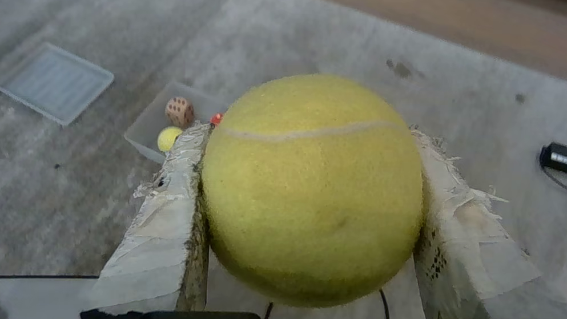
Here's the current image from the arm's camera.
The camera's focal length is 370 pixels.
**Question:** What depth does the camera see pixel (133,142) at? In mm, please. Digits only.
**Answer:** 779

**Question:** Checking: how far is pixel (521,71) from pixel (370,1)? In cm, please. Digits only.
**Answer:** 45.0

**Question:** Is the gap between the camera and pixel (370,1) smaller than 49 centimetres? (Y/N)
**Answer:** N

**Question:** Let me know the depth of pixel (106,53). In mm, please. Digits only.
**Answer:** 998

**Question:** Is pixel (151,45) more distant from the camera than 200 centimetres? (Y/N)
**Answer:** N

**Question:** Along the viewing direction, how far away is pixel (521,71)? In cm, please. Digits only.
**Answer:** 93.3

